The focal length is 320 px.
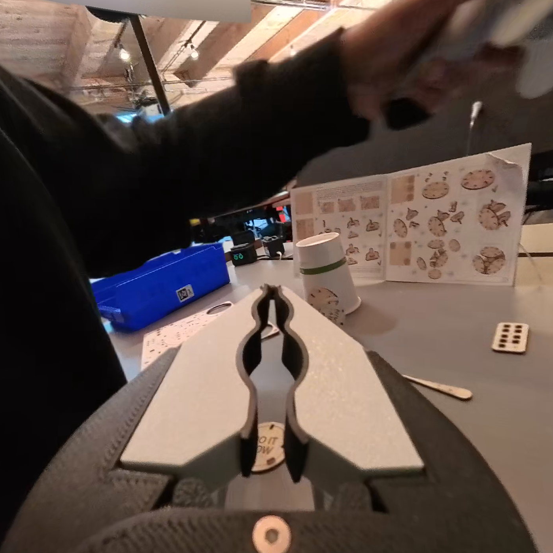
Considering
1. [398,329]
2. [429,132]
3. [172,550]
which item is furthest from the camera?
[429,132]

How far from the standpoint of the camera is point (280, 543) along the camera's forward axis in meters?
0.047

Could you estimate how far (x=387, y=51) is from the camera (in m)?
0.267

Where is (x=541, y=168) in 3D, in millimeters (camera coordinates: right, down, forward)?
(1562, -601, 1992)

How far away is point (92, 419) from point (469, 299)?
1.448 ft

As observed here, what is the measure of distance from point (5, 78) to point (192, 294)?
0.507 metres

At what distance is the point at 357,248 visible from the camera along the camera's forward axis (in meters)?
0.566

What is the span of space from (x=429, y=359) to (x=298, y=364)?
0.265 metres

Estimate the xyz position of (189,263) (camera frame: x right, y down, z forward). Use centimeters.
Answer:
(-19.8, -2.0, 73.2)

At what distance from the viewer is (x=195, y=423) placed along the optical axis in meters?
0.068

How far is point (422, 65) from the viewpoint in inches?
10.47

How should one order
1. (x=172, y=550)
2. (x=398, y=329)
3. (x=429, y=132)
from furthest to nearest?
(x=429, y=132)
(x=398, y=329)
(x=172, y=550)

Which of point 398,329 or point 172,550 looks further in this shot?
point 398,329

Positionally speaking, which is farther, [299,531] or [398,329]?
[398,329]

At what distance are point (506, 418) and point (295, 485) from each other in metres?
0.161

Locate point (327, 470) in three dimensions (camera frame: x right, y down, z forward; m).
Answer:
(0.011, 0.043, 0.064)

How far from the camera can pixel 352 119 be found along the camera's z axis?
307 mm

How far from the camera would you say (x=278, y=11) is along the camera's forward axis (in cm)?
544.0

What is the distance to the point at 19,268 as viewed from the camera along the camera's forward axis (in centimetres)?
19.3

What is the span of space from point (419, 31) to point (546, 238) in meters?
0.445

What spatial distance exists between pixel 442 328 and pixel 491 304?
0.074 metres

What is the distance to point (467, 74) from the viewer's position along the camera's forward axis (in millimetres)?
260
